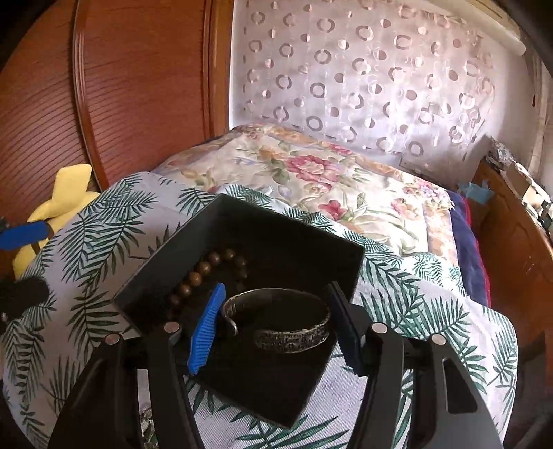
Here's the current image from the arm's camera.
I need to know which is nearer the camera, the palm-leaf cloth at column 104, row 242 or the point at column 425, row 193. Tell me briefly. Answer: The palm-leaf cloth at column 104, row 242, I think.
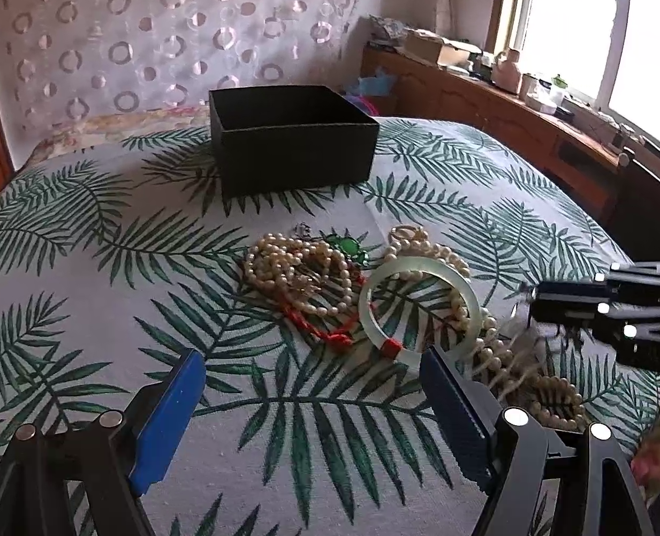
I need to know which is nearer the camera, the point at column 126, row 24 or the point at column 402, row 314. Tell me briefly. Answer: The point at column 402, row 314, I think.
